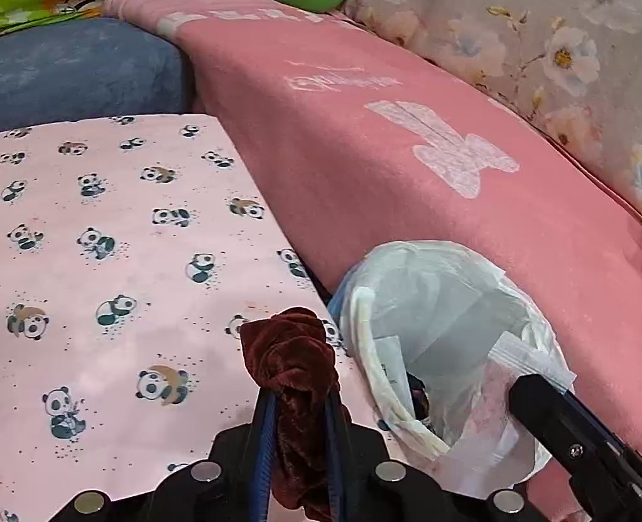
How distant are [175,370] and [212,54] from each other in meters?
0.59

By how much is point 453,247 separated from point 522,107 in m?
0.76

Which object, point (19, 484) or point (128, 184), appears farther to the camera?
point (128, 184)

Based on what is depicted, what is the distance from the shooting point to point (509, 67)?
2.839ft

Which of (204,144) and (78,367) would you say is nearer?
(78,367)

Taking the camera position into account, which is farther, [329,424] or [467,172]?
[467,172]

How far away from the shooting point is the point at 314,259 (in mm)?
597

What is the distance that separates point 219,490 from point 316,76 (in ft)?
2.00

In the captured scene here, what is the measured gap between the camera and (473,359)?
454 mm

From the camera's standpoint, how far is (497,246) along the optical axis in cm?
42.6

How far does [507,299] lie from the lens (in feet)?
1.35

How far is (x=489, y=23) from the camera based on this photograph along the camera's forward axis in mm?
833

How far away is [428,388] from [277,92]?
48.4 centimetres

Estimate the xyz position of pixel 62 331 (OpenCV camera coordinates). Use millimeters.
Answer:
(-183, 47, 227)

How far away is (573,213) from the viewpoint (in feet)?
1.96

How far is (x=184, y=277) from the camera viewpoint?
29.6cm

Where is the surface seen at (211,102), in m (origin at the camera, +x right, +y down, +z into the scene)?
(-0.201, -0.303, 0.666)
